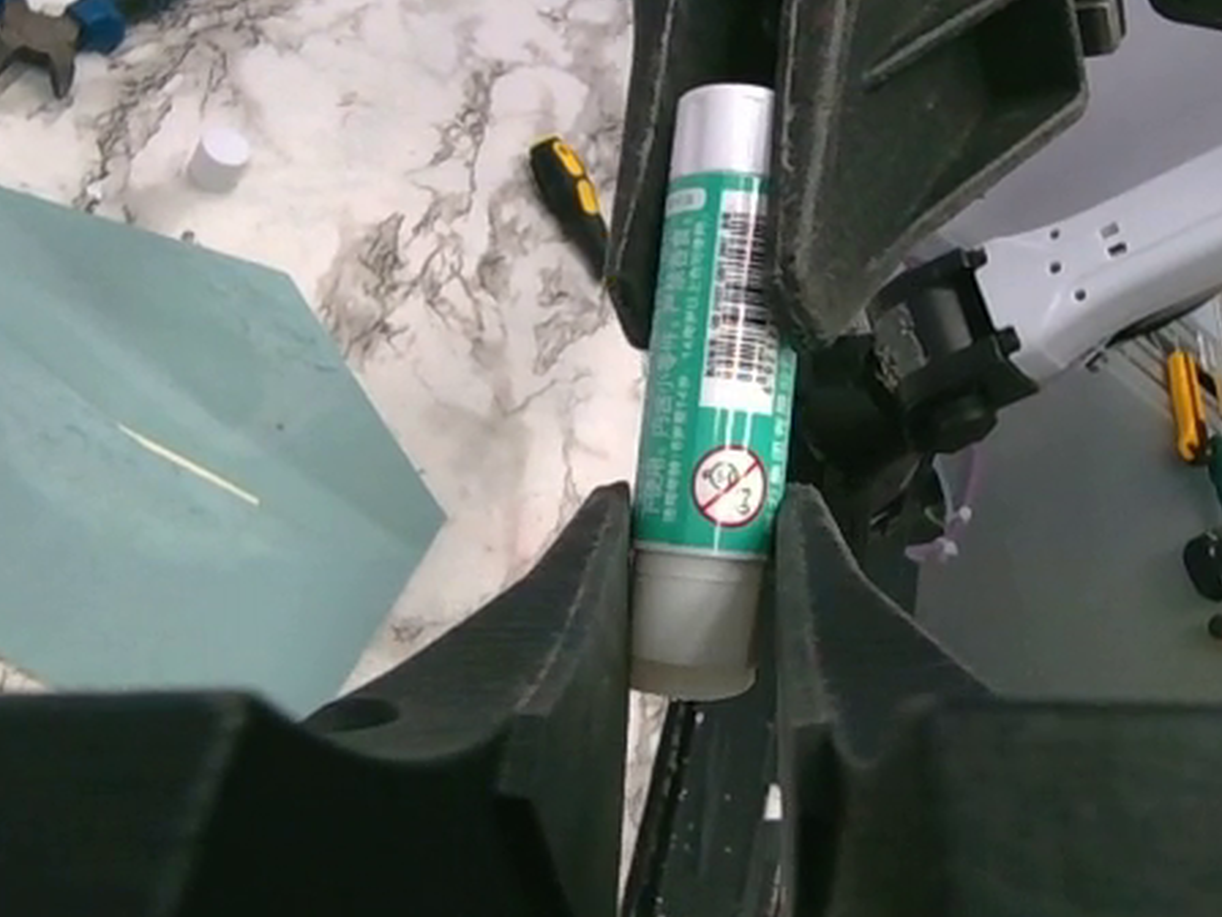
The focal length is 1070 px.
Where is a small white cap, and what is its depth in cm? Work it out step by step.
Position in the image: (696, 601)
Edges: (687, 699), (699, 555)
Apparent size = √((699 - 687)² + (699 - 555)²) = 144 px
True size ≈ 1.8 cm
Distance from the camera = focal length · true size / apparent size = 1070 · 1.8 / 144 = 13.4 cm
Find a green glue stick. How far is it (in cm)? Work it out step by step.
Position in the image: (721, 377)
Edges: (689, 697), (749, 85)
Apparent size = √((749 - 689)² + (697 - 85)²) = 615 px
True size ≈ 7.8 cm
Distance from the camera = focal length · true size / apparent size = 1070 · 7.8 / 615 = 13.6 cm
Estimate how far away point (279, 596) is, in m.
0.40
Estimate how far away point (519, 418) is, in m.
0.51
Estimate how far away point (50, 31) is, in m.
0.42
